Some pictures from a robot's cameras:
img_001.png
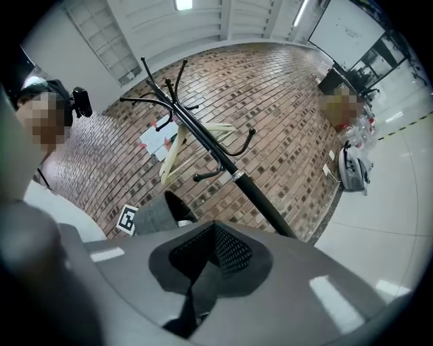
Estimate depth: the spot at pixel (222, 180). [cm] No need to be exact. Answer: The camera is 64 cm from the spot at pixel (222, 180).
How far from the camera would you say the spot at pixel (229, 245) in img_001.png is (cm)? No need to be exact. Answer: About 8 cm from the camera.
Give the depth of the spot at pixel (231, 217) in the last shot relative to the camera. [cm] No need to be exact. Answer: It's roughly 61 cm from the lens.
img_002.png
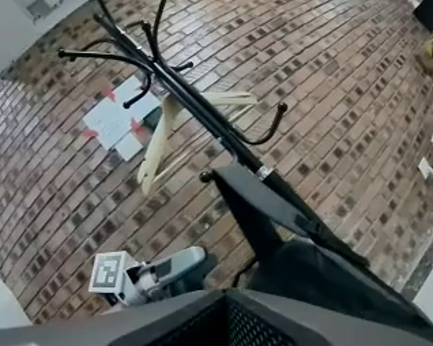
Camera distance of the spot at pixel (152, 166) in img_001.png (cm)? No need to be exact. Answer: Roughly 64 cm from the viewpoint.
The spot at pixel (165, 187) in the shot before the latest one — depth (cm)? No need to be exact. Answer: About 62 cm from the camera.
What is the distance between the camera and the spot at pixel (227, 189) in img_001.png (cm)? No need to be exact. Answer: Its depth is about 63 cm.
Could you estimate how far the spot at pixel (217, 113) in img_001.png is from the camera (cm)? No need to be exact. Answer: Approximately 71 cm.
